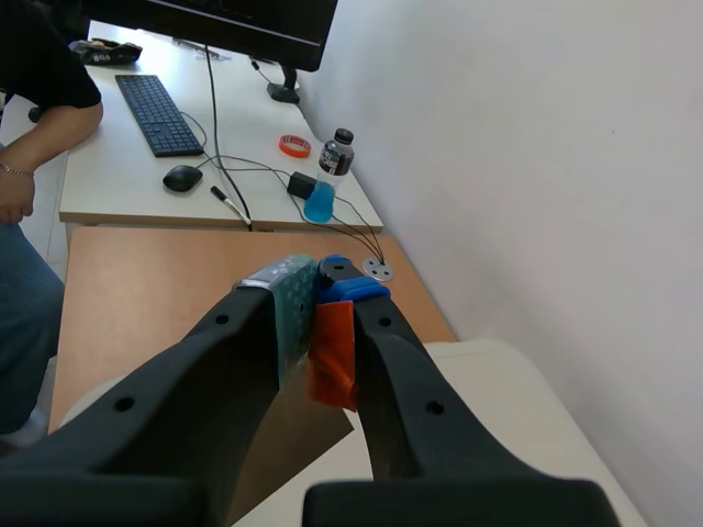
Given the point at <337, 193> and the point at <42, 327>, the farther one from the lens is the point at <337, 193>.
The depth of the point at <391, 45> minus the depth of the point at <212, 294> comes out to 31.3 centimeters.
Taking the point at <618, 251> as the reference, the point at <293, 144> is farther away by 60.2 centimeters.
